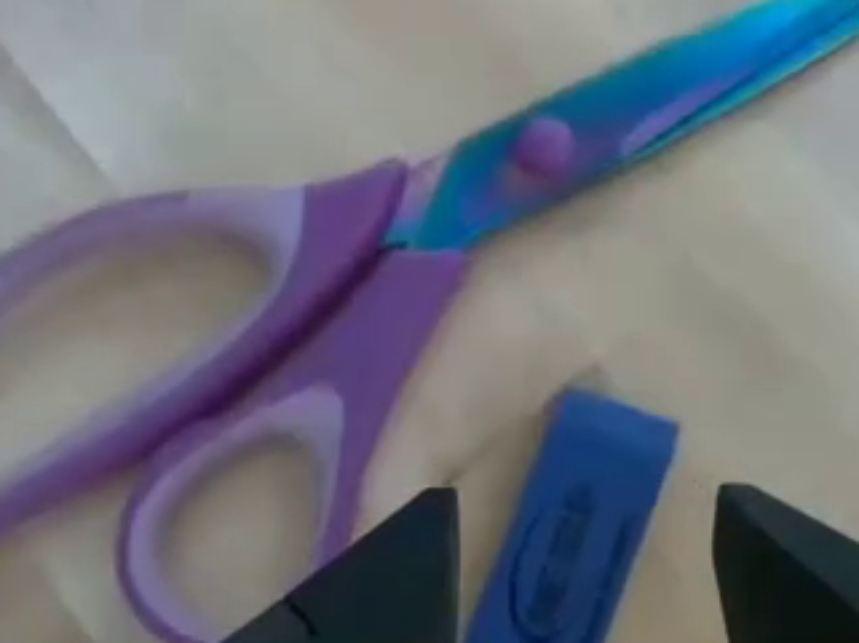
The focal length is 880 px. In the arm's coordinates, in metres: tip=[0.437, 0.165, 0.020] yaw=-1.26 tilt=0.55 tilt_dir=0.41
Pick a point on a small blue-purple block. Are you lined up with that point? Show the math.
Small blue-purple block: pixel (568, 574)
Spot straight below the gripper: (603, 542)
Error right in the image ~ -0.005 m
Error up in the image ~ -0.006 m
Image right, in the arm's axes = (cos(yaw), sin(yaw)) = (cos(-1.26), sin(-1.26)) = (0.306, -0.952)
Image up, in the arm's axes = (-sin(yaw), cos(yaw)) = (0.952, 0.306)
Move = error right * image right + error up * image up = -0.005 * (0.306, -0.952) + (-0.006) * (0.952, 0.306) = (-0.007, 0.003) m
Goal = tip + move = (0.437, 0.165) + (-0.007, 0.003) = (0.430, 0.168) m
Length of the move = sqrt((-0.007)**2 + 0.003**2) = 0.008 m
Lined up (within 0.02 m)? 0.008 < 0.02, so yes
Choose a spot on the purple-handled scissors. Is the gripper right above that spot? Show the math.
Purple-handled scissors: pixel (287, 336)
Spot straight below the gripper: (603, 542)
Error right in the image ~ -0.049 m
Error up in the image ~ 0.031 m
Image right, in the arm's axes = (cos(yaw), sin(yaw)) = (cos(-1.26), sin(-1.26)) = (0.306, -0.952)
Image up, in the arm's axes = (-sin(yaw), cos(yaw)) = (0.952, 0.306)
Move = error right * image right + error up * image up = -0.049 * (0.306, -0.952) + 0.031 * (0.952, 0.306) = (0.015, 0.056) m
Goal = tip + move = (0.437, 0.165) + (0.015, 0.056) = (0.452, 0.221) m
Length of the move = sqrt(0.015**2 + 0.056**2) = 0.058 m
Lined up (within 0.02 m)? 0.058 >= 0.02, so no
